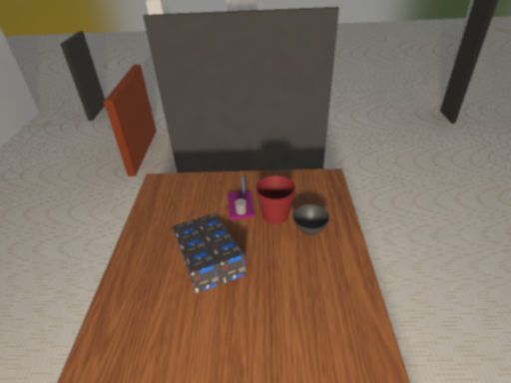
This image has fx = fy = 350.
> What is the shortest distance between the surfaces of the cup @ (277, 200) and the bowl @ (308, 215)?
about 0.014 metres
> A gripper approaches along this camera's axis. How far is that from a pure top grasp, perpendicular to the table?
about 52°
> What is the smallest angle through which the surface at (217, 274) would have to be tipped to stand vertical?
about 0°
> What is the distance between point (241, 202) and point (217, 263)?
about 0.210 metres
